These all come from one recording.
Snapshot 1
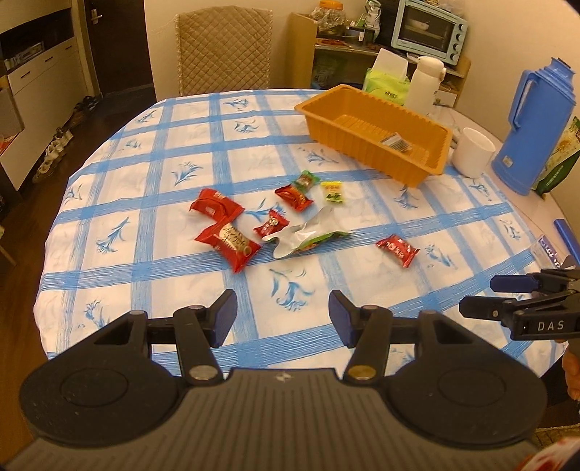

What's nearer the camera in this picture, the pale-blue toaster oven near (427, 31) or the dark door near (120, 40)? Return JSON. {"answer": "pale-blue toaster oven"}
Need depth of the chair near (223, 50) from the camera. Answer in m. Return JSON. {"answer_m": 0.995}
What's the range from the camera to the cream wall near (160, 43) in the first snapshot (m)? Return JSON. {"answer_m": 1.030}
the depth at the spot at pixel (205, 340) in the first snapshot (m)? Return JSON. {"answer_m": 0.075}
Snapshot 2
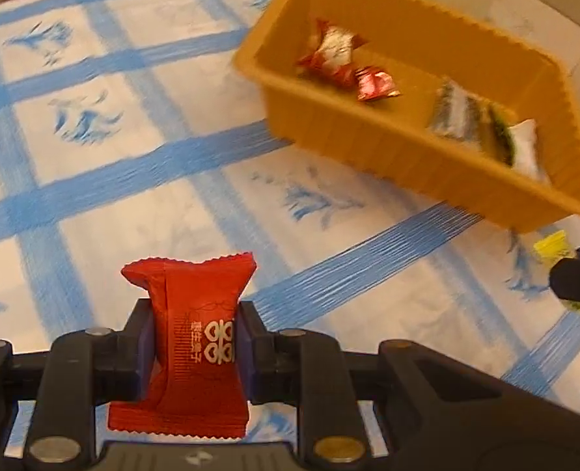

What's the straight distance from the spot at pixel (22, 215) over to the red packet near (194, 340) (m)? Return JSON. {"answer_m": 0.177}
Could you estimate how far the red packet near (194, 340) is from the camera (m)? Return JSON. {"answer_m": 0.138}
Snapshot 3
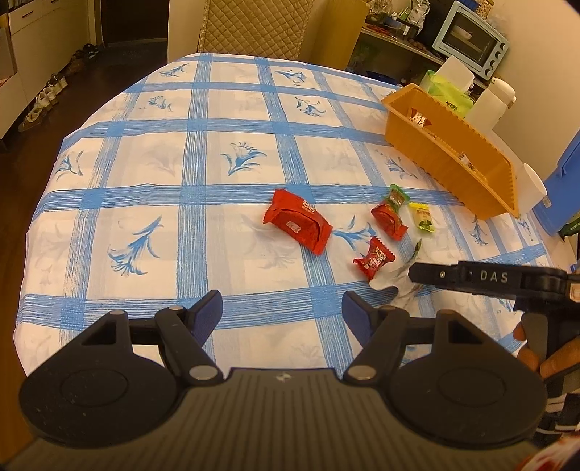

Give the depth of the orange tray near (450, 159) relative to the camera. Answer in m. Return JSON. {"answer_m": 0.324}
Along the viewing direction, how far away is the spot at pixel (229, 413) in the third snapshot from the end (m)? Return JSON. {"answer_m": 0.046}
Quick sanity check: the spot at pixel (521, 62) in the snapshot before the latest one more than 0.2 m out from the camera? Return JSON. {"answer": true}
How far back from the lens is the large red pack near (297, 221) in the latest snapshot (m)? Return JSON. {"answer_m": 0.245}
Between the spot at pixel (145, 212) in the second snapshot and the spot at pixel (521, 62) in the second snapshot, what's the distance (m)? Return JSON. {"answer_m": 0.366}
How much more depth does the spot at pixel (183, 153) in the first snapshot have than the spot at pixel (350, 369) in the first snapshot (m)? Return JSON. {"answer_m": 0.381}
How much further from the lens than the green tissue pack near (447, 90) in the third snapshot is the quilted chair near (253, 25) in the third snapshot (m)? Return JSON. {"answer_m": 0.357}
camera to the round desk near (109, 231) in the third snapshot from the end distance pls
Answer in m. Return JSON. {"answer_m": 0.326}
